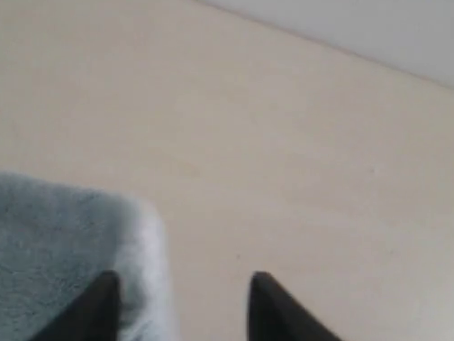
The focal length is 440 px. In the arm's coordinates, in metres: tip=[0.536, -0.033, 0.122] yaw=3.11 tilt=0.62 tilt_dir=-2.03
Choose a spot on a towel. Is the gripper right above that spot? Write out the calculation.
Towel: at (2, 250)
Spot straight below the gripper: (115, 287)
Offset right in the picture ≈ -0.056 m
Offset up in the picture ≈ 0.017 m
Picture right, in the arm's axes = (cos(yaw), sin(yaw)) = (cos(3.11), sin(3.11)) = (-1.000, 0.032)
Picture up, in the arm's axes = (-sin(yaw), cos(yaw)) = (-0.032, -1.000)
Move = offset right × picture right + offset up × picture up = -0.056 × (-1.000, 0.032) + 0.017 × (-0.032, -1.000) = (0.055, -0.019) m
Target = tip + move = (0.536, -0.033) + (0.055, -0.019) = (0.591, -0.052) m
Distance to move = √(0.055² + (-0.019)²) = 0.058 m
Lined up (within 0.02 m)? 0.058 ≥ 0.02, so no
